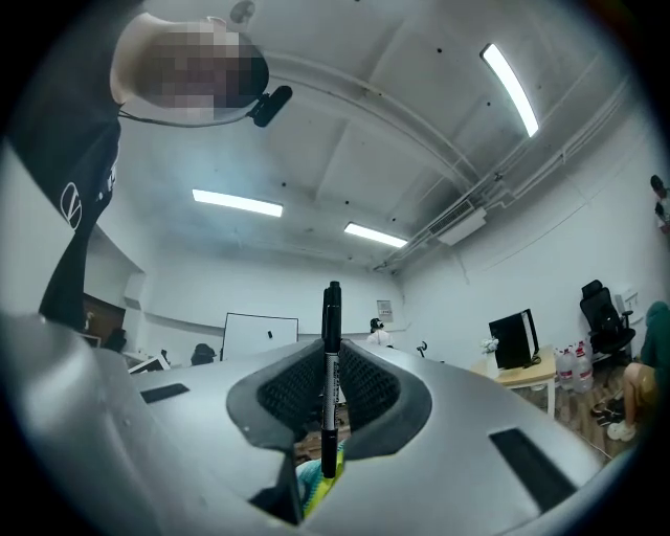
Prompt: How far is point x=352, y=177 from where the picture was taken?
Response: Depth: 2.31 m.

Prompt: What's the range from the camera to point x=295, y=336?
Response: I'd estimate 2.62 m.

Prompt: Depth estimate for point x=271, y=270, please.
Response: Close to 3.16 m.

